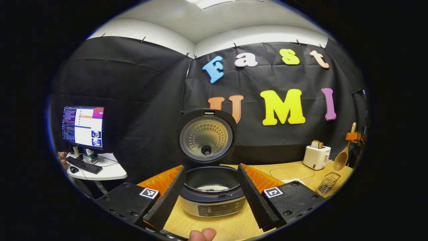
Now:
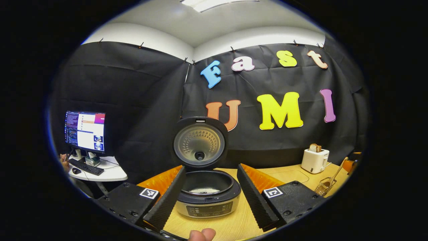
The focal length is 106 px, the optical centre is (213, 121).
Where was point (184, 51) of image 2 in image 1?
[185, 46]
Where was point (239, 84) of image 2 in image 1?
[242, 79]
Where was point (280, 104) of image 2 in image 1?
[283, 100]
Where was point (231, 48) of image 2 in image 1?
[234, 44]
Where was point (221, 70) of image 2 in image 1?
[224, 65]
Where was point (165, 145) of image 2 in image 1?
[165, 141]
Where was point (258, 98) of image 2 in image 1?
[261, 94]
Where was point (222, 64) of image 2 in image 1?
[224, 59]
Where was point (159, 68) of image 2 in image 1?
[160, 63]
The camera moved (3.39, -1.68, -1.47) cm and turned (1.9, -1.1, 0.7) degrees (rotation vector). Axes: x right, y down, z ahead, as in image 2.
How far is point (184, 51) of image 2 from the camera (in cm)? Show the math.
Match in image 1: (185, 46)
Lens distortion: too large to triangulate
Estimated depth ≈ 148.8 cm
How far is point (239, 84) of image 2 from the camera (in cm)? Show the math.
Match in image 1: (242, 79)
Lens distortion: too large to triangulate
Estimated depth ≈ 82.1 cm
